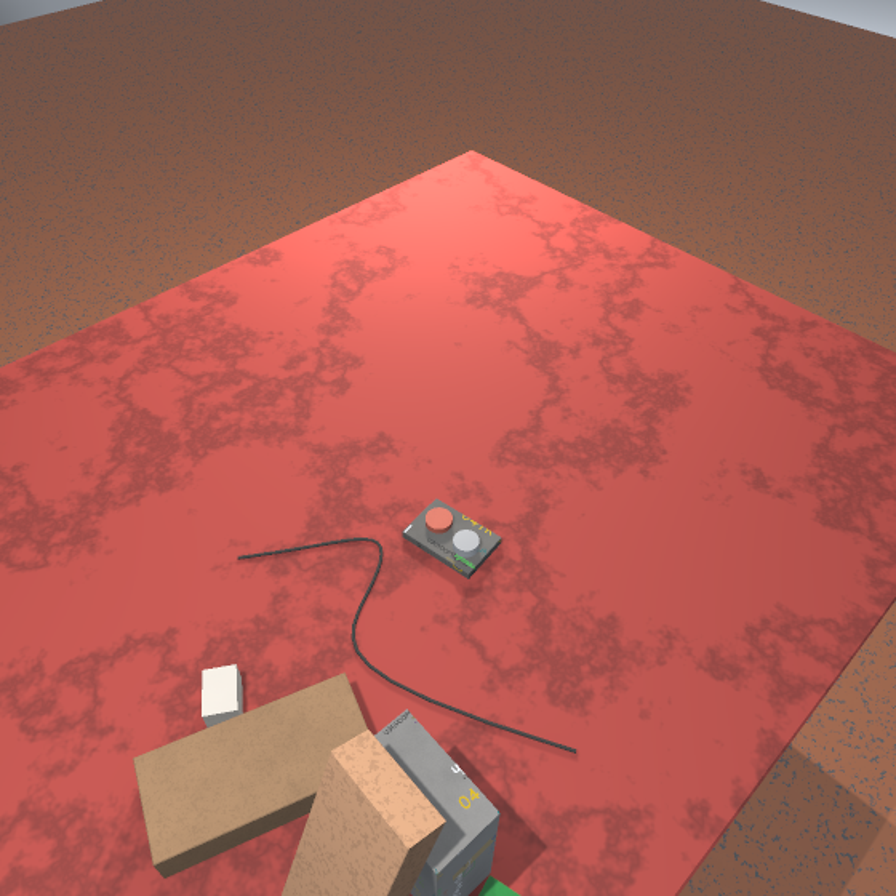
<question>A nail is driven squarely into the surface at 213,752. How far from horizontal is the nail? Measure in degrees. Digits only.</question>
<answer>90</answer>
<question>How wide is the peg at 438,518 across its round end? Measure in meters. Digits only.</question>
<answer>0.026</answer>
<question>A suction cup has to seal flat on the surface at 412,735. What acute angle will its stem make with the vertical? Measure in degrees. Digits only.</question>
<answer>0</answer>
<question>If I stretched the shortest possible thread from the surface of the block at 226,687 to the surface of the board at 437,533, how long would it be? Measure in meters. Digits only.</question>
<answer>0.194</answer>
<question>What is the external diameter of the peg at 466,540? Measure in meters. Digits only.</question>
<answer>0.025</answer>
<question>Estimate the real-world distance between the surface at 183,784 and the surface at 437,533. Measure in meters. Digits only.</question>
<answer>0.303</answer>
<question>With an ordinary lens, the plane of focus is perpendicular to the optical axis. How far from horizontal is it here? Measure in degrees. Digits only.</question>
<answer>43</answer>
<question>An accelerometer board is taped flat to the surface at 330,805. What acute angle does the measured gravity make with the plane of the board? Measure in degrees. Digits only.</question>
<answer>22</answer>
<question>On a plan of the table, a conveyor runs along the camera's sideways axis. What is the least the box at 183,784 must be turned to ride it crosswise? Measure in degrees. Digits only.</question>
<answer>65</answer>
